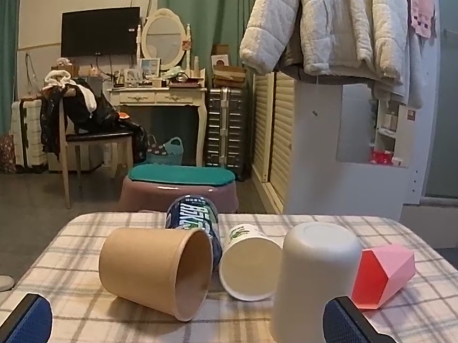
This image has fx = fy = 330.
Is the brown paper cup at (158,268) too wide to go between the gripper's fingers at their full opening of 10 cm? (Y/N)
N.
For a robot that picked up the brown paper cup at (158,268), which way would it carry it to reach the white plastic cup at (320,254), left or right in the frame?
Right.
